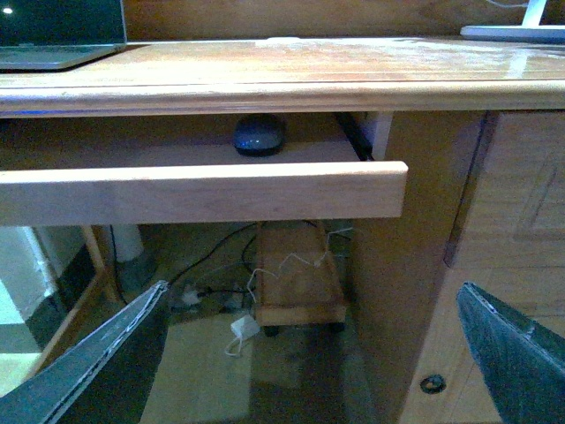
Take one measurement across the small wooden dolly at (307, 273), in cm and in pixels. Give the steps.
Physical size ≈ 25.9 cm
Endpoints: (254, 275), (337, 272)
Apparent size = √((337 - 254)² + (275 - 272)²) = 83 px
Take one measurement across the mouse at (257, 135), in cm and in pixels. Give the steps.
Physical size ≈ 5.0 cm
Endpoints: (233, 135), (284, 135)
Apparent size = 284 - 233 = 51 px
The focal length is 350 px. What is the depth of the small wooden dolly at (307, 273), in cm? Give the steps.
Depth = focal length × physical size / apparent size = 350 × 25.9 / 83 = 109.2 cm
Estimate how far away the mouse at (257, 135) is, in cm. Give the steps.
Depth = focal length × physical size / apparent size = 350 × 5.0 / 51 = 34.3 cm
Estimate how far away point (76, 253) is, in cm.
104.7
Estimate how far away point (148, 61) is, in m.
0.45
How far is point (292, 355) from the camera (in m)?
0.97
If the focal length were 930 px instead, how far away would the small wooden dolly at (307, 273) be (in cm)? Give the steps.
Depth = focal length × physical size / apparent size = 930 × 25.9 / 83 = 290.2 cm
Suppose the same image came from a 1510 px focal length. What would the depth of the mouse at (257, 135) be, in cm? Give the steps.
Depth = focal length × physical size / apparent size = 1510 × 5.0 / 51 = 148.0 cm
